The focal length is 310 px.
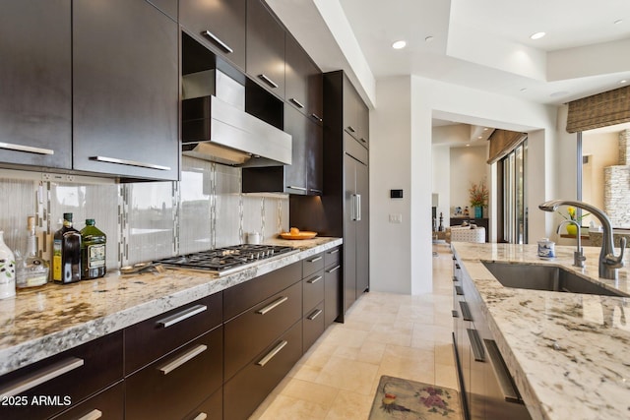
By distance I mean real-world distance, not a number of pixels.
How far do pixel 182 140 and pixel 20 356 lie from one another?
1168mm

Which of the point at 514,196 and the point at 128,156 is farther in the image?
the point at 514,196

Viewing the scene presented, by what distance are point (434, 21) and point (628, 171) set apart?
4.06 m

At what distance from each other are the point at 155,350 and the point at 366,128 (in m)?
3.75

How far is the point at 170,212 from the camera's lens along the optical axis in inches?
74.3

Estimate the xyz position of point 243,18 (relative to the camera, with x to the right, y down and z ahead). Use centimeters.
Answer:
(-44, -119, 191)

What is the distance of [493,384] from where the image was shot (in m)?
0.81

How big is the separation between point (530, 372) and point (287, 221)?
2934 mm

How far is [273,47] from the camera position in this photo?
7.36 ft

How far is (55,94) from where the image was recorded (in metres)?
1.00

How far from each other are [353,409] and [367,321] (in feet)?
4.66

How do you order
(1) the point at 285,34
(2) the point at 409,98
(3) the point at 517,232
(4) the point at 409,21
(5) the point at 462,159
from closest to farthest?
(1) the point at 285,34
(4) the point at 409,21
(2) the point at 409,98
(3) the point at 517,232
(5) the point at 462,159

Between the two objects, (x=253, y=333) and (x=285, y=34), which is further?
(x=285, y=34)

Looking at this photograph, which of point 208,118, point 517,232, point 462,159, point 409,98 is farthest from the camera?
point 462,159

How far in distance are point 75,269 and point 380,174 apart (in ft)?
11.9

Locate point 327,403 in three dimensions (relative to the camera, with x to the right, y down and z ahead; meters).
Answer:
(0.07, 1.16, 1.84)

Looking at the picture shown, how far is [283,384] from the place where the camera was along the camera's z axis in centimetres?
204

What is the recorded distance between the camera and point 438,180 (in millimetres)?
9523

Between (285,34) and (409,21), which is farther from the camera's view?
(409,21)

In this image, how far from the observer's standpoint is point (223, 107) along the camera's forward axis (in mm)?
1662

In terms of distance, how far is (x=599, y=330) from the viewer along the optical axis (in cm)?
68

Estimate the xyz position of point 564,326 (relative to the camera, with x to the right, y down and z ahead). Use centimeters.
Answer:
(58, 27, 71)

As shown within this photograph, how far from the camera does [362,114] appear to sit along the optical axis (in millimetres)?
4016
